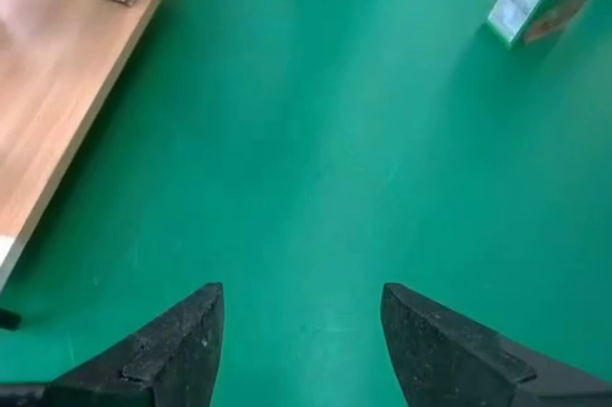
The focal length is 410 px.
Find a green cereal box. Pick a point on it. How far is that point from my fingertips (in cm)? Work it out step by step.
Where the fingertips would meet: pixel (304, 300), depth ≈ 11.0 cm
Green cereal box: pixel (523, 19), depth ≈ 36.4 cm
Forward = object depth − fingertip depth = 36.4 − 11.0 = 25.4 cm
Right of the fingertips ≈ 22.2 cm
Down from the fingertips ≈ -20.9 cm
Distance = √(forward² + right² + down²) = √(25.4² + 22.2² + (-20.9)²) = 39.7 cm
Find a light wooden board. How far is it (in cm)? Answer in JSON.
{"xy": [25, 82], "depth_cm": 31.2}
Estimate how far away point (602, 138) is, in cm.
35.6
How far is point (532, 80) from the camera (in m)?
0.380
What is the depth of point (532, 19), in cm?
36.3
